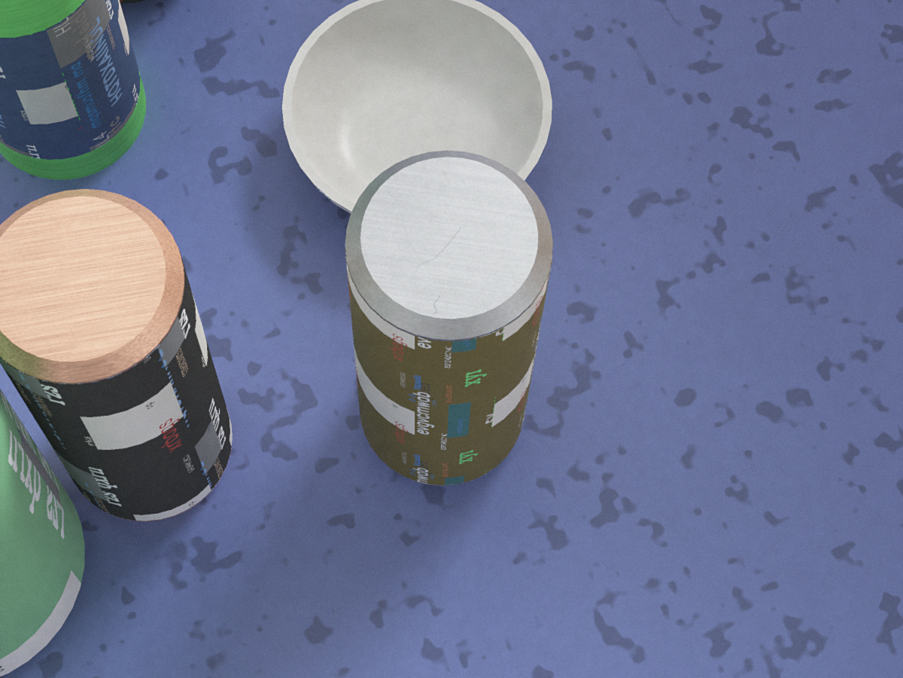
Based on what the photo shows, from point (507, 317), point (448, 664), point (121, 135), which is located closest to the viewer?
point (507, 317)

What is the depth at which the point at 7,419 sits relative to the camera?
44.6 cm

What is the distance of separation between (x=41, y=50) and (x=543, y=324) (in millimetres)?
182

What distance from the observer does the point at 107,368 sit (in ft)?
1.420

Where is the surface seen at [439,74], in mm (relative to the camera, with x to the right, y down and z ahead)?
(-4, -91, 610)

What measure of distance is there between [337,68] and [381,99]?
0.019 meters

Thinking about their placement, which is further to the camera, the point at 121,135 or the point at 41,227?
the point at 121,135

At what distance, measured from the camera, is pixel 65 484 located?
55.8 centimetres

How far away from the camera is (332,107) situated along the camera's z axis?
1.971ft

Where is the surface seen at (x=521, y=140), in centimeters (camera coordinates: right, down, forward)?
(2.3, -6.7, 59.2)

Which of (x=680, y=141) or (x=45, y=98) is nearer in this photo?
(x=45, y=98)

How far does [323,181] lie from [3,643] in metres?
0.176

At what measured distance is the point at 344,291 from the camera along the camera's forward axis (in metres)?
0.584

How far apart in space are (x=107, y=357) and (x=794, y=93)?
0.289 metres

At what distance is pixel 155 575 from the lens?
548 millimetres

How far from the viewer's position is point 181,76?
24.14 inches

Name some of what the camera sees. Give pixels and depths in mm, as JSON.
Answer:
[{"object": "can", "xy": [112, 352], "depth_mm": 432}]

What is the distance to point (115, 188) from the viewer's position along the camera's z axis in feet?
1.958
